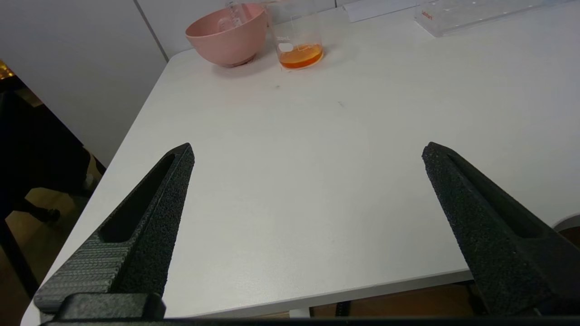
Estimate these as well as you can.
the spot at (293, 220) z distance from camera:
261 mm.
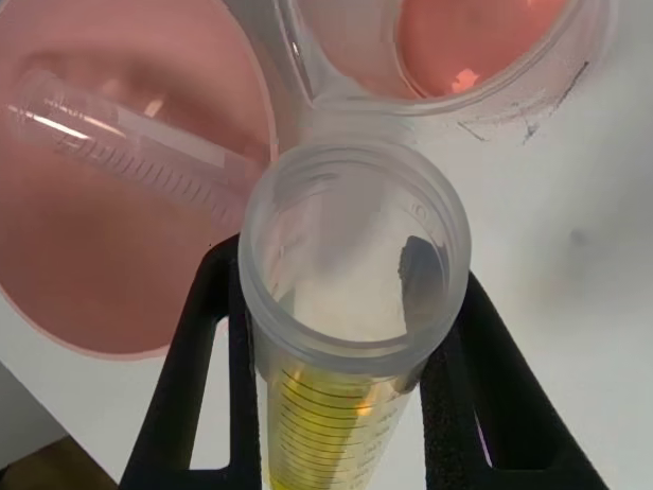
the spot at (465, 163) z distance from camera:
277 mm.
